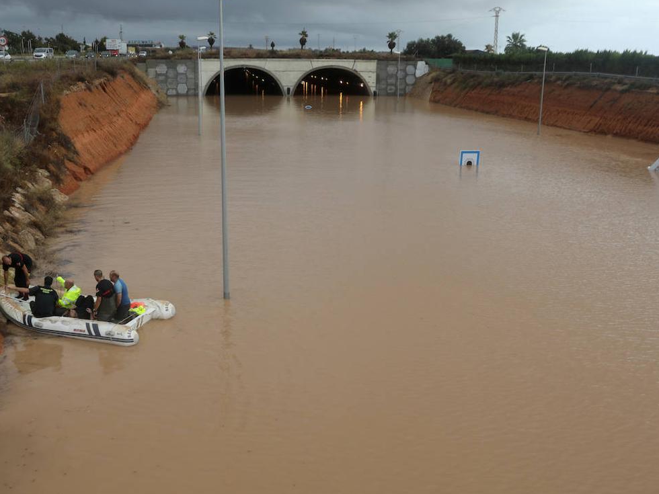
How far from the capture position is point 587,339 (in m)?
13.2

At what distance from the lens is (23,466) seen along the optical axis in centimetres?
849

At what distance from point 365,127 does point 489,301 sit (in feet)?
124

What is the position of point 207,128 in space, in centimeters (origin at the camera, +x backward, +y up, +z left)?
(-4683, 880, 909)

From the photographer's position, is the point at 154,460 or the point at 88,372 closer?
the point at 154,460

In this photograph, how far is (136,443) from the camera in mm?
9201

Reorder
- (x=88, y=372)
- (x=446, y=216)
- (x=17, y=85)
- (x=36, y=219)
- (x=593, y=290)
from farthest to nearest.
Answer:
1. (x=17, y=85)
2. (x=446, y=216)
3. (x=36, y=219)
4. (x=593, y=290)
5. (x=88, y=372)

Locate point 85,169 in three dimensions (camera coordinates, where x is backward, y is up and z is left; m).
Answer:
(-27.88, 3.51, 10.98)

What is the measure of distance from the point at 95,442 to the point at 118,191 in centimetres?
1782

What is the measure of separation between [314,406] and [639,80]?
48.3m

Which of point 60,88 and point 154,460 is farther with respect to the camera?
point 60,88

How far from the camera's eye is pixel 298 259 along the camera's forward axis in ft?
57.1

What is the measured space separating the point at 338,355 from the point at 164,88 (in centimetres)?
7038

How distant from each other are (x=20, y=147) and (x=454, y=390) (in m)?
19.1

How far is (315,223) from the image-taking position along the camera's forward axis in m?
21.1

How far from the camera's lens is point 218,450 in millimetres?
9152

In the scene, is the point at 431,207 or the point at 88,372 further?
the point at 431,207

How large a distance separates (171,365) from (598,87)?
49623 mm

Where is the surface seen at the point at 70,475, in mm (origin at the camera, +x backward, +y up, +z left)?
(-8400, -3120, 3534)

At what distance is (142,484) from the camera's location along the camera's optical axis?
8360mm

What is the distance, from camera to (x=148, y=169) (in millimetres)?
30239

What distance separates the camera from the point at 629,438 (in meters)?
9.90

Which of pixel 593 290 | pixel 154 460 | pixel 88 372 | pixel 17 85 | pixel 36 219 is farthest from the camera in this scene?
pixel 17 85
